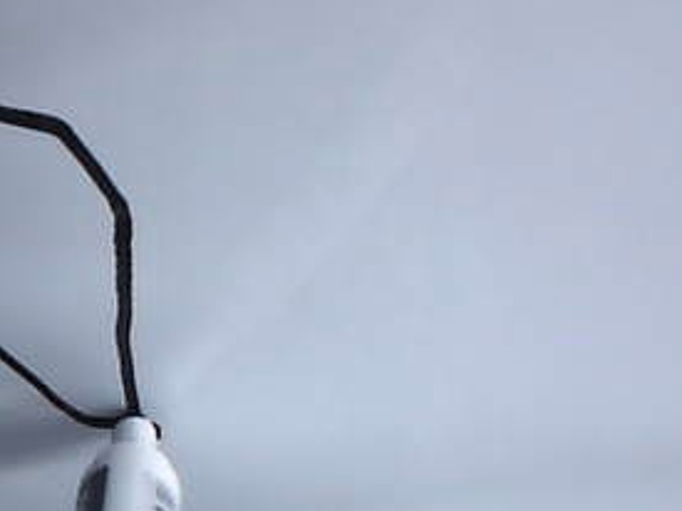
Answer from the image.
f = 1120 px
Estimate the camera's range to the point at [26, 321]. I'd estimate 179 millimetres.
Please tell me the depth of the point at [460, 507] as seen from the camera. Approximately 177 millimetres.
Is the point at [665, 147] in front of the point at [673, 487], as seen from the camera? yes
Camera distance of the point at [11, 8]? About 146 millimetres.
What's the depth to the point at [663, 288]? Maybe 146 millimetres.
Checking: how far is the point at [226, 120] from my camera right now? The camera is 149 millimetres from the point at [226, 120].
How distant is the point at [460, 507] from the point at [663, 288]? Close to 51 millimetres.
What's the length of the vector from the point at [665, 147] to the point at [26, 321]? About 100 millimetres, straight-line.
